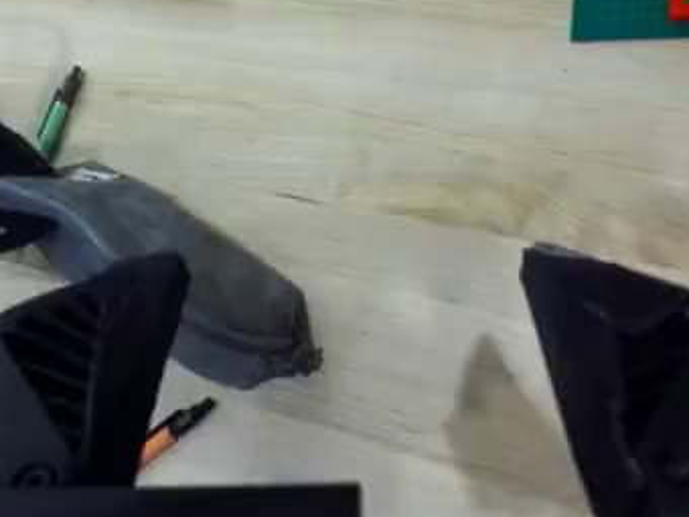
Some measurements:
### How far is the green pen @ (57, 110) located from the point at (223, 195)?
1. 0.167 m
2. 0.272 m
1

### hey which is further back, the point at (266, 45) or the point at (280, 292)
1. the point at (266, 45)
2. the point at (280, 292)
1

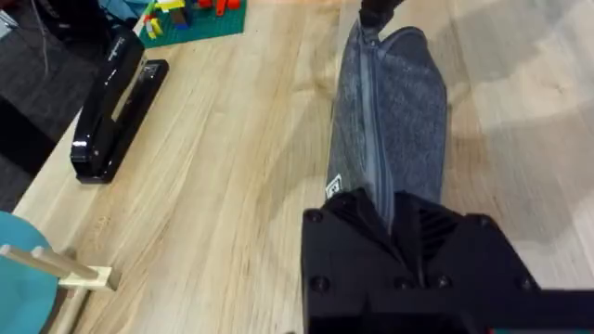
### How far is the black stapler @ (117, 110) located from the green brick plate @ (190, 14)?
1. 0.308 m
2. 0.211 m
2

### hey which is further back, the black stapler @ (117, 110) or the green brick plate @ (190, 14)
1. the green brick plate
2. the black stapler
1

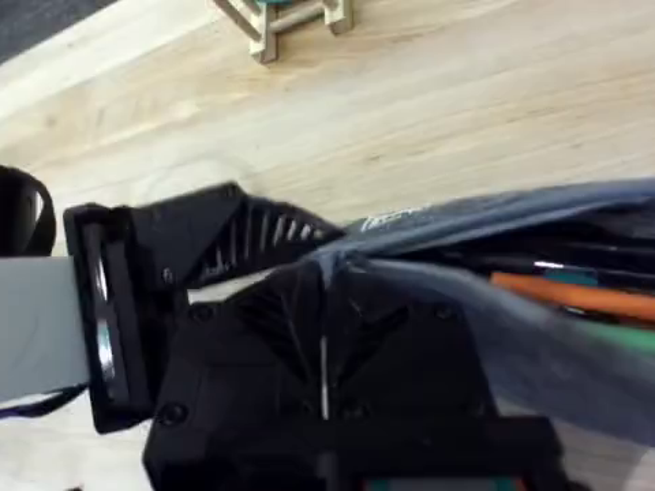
### How far is the green pen @ (621, 340) located from the point at (179, 131)?
1. 0.367 m
2. 0.214 m
1

### hey which is further back, the orange pen @ (616, 303) or the point at (179, 131)
1. the point at (179, 131)
2. the orange pen @ (616, 303)
1

